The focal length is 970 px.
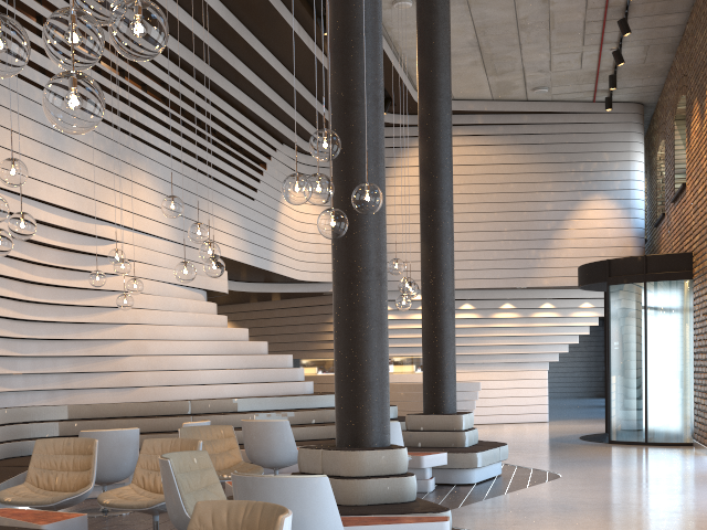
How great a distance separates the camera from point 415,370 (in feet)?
65.7

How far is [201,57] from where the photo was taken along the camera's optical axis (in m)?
13.5

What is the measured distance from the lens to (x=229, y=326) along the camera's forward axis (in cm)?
2195

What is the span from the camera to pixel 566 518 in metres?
7.65

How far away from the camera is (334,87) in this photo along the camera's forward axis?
6.73m

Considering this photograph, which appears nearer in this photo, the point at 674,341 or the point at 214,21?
the point at 214,21

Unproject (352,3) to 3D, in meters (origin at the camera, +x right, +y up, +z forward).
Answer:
(-0.01, 1.69, 6.71)

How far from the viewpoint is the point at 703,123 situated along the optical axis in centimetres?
1332

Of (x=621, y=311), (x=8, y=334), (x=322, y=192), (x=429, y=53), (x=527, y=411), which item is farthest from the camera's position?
(x=527, y=411)

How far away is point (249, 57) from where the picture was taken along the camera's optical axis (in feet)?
46.3

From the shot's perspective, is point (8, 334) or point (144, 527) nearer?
point (144, 527)

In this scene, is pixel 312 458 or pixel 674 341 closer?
pixel 312 458

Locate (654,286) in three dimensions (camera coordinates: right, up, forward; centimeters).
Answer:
(435, -33, 1438)

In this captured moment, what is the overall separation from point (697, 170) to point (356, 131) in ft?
28.2

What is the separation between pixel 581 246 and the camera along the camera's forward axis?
18992 millimetres

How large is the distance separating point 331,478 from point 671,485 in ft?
15.7

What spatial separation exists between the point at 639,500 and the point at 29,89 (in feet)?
21.9

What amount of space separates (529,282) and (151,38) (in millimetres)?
16604

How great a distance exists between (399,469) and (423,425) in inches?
172

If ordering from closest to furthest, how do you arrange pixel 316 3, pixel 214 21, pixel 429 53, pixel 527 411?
pixel 429 53 < pixel 214 21 < pixel 316 3 < pixel 527 411

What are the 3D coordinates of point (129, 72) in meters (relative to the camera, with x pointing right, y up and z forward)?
(-2.57, 2.18, 11.54)

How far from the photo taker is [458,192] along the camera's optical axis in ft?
62.6

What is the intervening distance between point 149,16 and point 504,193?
16.6m
